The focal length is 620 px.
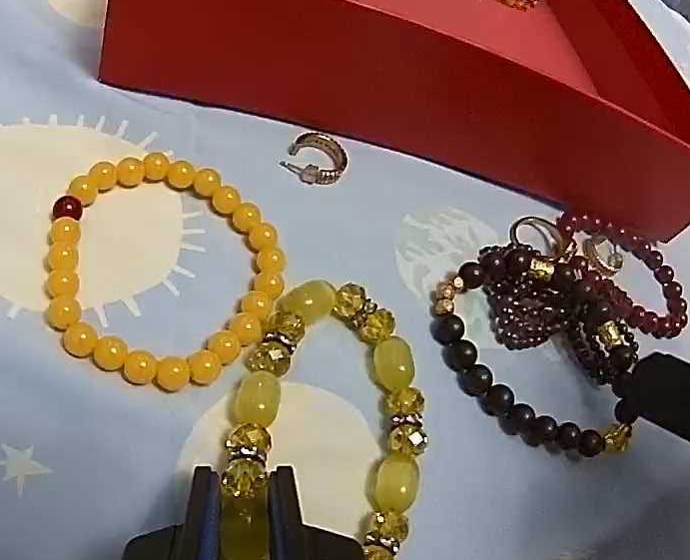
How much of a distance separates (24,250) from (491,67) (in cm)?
13.8

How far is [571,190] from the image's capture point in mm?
220

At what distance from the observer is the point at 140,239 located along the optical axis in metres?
0.15

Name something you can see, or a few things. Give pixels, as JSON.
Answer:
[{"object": "yellow-green bracelet", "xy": [322, 436]}]

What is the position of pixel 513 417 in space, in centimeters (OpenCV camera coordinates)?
(4.7, 3.7, 16.1)

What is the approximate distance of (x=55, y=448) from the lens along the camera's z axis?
111 millimetres

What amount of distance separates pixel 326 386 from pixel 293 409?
1.1 cm

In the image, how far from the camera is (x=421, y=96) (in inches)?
7.15

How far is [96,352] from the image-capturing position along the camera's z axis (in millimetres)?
124

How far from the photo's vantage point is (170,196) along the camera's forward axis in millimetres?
158

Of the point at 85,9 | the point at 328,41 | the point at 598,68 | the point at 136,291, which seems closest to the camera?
the point at 136,291

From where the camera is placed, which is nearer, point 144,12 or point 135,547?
point 135,547

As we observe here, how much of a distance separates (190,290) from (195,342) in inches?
0.56

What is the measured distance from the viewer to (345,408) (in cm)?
14.5

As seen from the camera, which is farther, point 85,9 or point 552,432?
point 85,9

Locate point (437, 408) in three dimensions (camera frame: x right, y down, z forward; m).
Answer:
(0.025, 0.033, 0.156)

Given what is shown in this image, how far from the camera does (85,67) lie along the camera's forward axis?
0.17 metres

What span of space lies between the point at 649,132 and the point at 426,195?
85 mm
